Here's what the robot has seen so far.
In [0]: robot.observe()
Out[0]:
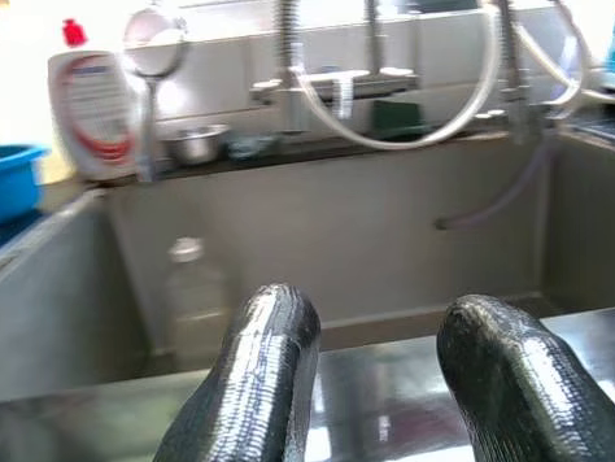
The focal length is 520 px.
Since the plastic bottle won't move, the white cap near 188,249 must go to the left in the image to meet it.
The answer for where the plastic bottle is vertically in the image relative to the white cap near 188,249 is up.
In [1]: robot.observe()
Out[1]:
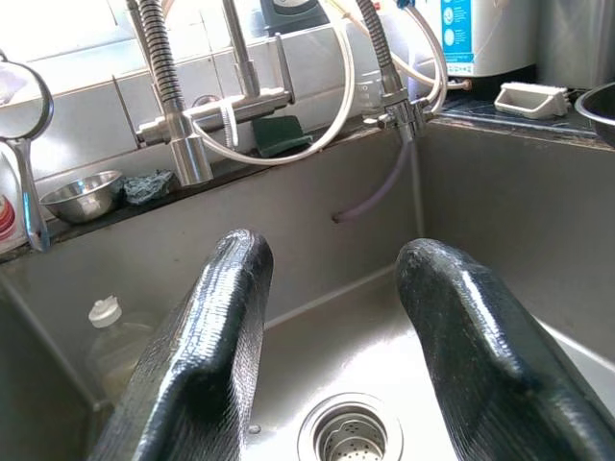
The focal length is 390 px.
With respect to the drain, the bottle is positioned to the left in the frame.
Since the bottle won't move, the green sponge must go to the left in the image to meet it.
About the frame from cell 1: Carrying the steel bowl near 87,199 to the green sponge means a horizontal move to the right in the frame.
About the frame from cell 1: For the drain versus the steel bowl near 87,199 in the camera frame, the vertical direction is down.
